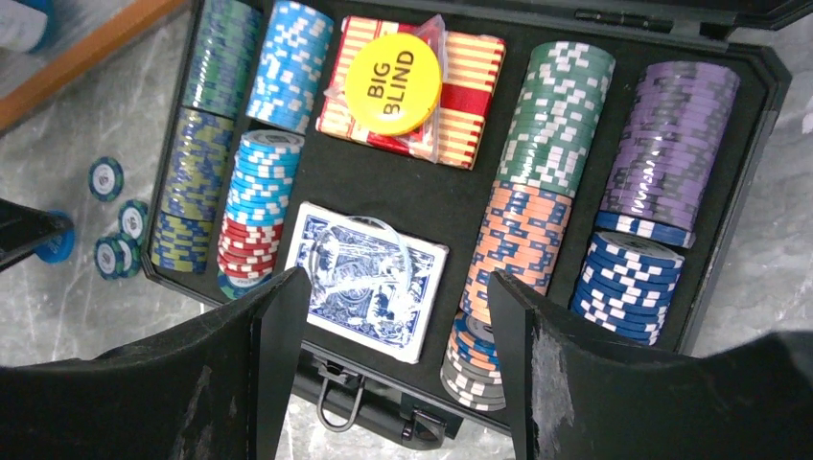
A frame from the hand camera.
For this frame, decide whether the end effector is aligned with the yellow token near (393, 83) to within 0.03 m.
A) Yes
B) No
A
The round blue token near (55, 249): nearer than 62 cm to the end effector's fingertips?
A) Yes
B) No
A
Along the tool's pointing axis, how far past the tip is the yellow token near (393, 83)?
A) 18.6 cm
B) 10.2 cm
B
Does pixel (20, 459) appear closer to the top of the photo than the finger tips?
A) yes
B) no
B
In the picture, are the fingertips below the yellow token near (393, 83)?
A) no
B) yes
B
